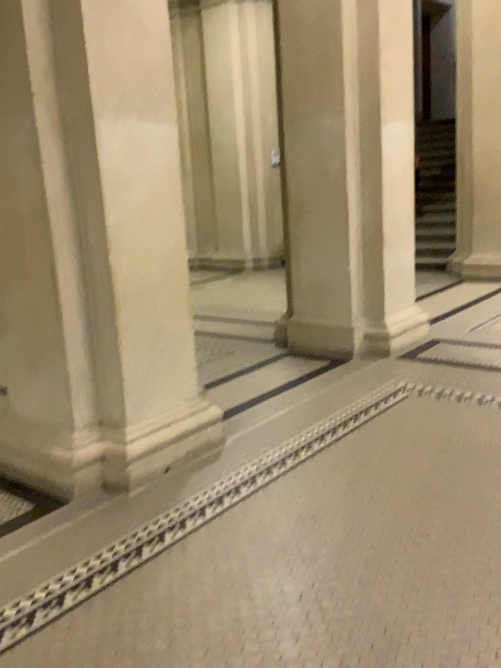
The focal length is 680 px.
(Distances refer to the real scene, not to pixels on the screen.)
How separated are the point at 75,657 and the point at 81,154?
2.05 m

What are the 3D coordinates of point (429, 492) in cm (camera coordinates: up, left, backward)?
(-72, -81, -314)

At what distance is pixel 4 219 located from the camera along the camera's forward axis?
3.21 meters

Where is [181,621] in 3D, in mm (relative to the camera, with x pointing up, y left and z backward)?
(-965, 231, -2320)

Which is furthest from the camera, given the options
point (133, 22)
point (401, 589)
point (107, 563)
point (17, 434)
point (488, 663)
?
point (17, 434)

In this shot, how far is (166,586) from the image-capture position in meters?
2.53

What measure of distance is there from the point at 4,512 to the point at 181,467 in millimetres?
883

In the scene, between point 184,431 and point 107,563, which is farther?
point 184,431

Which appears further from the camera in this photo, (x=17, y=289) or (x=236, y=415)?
(x=236, y=415)

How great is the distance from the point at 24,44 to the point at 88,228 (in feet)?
2.73

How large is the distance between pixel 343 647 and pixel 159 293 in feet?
6.23

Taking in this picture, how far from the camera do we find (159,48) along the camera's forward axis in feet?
10.5

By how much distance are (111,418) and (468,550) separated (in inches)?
67.9

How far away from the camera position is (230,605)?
7.86 ft

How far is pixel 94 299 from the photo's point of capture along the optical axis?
3.25 metres

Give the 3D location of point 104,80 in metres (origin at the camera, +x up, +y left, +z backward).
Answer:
(1.16, 0.67, -3.07)

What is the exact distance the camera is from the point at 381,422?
13.3ft

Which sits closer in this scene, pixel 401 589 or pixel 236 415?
pixel 401 589

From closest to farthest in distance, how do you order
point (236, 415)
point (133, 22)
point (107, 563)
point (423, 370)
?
point (107, 563)
point (133, 22)
point (236, 415)
point (423, 370)

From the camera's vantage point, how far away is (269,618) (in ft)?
7.60

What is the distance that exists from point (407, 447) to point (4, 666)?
225 cm

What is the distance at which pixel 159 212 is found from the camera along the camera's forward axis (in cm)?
334

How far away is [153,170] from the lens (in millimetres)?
3262
